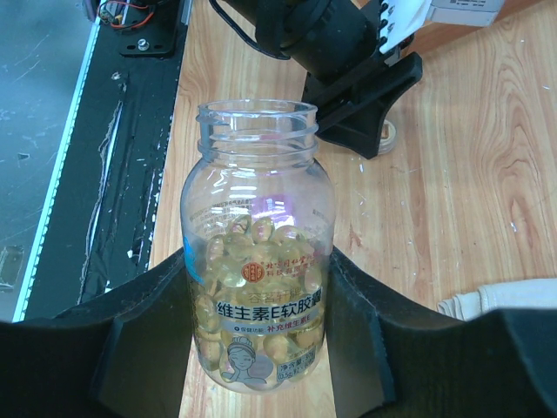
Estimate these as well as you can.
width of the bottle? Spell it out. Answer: Five centimetres
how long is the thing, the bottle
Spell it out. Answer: Nine centimetres
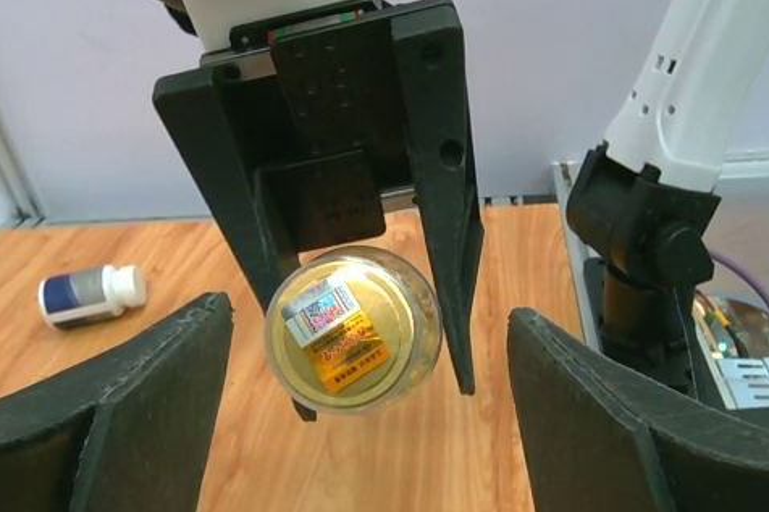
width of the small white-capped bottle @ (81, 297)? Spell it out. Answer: Five centimetres
